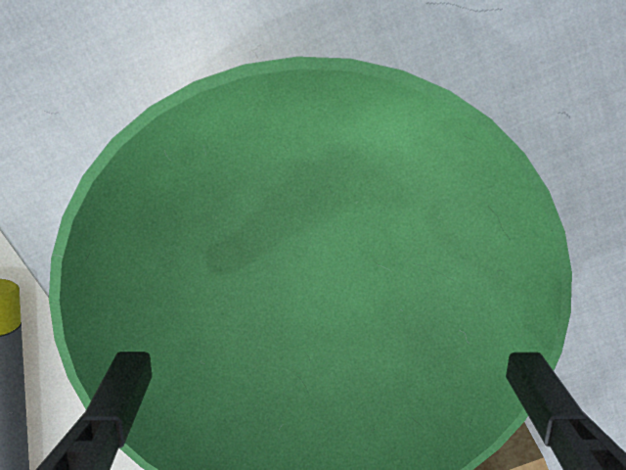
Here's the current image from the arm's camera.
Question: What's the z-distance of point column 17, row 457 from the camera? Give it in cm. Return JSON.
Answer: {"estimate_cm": 21.4}

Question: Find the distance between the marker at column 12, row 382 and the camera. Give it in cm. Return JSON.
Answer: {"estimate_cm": 20.2}

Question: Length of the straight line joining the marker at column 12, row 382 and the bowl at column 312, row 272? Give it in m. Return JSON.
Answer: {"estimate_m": 0.114}

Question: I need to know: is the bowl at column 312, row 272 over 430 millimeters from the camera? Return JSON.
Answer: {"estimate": false}

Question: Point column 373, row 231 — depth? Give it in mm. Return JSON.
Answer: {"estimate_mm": 194}

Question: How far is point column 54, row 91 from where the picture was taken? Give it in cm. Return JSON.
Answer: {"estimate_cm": 17.9}

